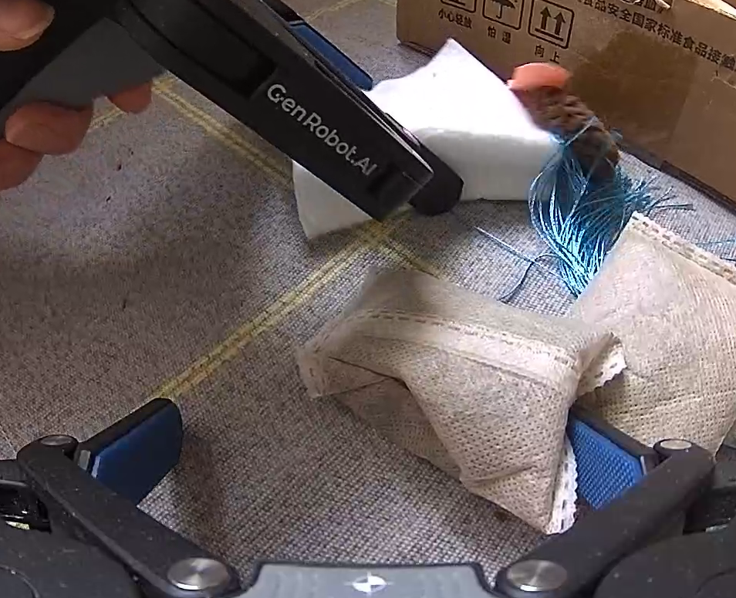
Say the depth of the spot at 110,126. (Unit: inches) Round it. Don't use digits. Ten inches
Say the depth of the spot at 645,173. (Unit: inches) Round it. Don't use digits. Nine inches
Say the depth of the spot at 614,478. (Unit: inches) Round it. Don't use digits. Four inches
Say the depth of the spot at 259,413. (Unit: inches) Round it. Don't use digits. Six inches
